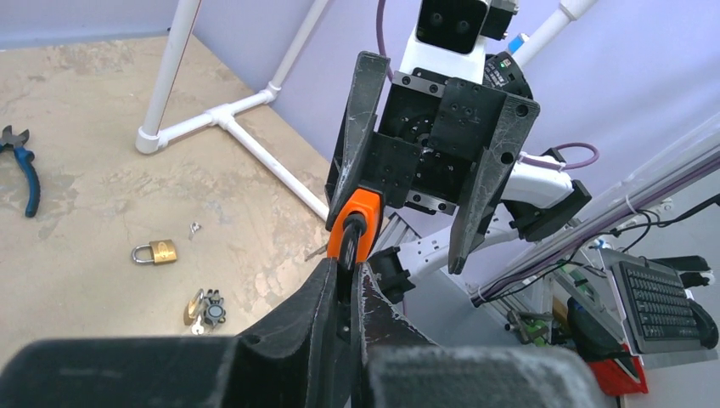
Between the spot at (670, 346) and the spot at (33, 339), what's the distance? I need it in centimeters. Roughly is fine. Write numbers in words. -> Ninety-four centimetres
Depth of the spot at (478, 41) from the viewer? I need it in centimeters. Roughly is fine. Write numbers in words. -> Twenty-five centimetres
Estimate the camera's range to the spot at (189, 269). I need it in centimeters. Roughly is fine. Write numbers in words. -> Fifty-seven centimetres
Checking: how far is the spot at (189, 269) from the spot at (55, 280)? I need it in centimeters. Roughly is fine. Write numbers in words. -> Sixteen centimetres
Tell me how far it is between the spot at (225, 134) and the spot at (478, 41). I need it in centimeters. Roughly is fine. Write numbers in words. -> Sixty-six centimetres
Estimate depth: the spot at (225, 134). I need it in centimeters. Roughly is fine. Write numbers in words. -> Seventy-nine centimetres
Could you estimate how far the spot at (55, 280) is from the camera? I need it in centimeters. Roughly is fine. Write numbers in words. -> Forty-six centimetres
